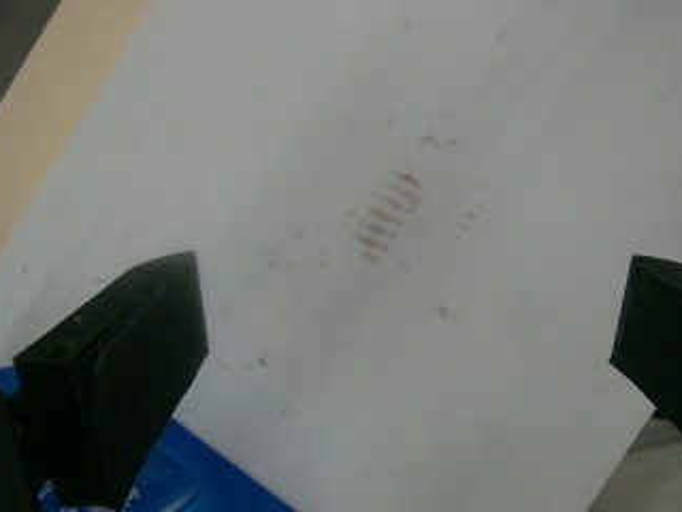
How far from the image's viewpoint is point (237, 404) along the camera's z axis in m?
0.366

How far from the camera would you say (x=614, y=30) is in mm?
329

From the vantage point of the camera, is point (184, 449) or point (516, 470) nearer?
point (516, 470)

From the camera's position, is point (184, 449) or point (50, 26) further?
point (50, 26)

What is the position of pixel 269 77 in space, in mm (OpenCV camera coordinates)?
(-56, -142, 371)

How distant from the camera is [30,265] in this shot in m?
0.401

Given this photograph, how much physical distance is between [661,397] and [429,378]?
0.269m

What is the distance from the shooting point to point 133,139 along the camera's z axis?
388 mm

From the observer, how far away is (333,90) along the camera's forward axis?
1.187 feet

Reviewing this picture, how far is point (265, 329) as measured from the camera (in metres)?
0.364

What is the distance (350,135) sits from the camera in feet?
1.176

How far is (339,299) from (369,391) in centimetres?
7.3

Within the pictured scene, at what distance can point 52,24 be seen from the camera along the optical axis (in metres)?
0.423

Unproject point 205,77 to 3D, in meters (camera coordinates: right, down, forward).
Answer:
(-0.109, -0.144, 0.380)

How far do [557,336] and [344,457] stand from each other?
183 millimetres

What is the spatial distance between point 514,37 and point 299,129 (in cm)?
17.7
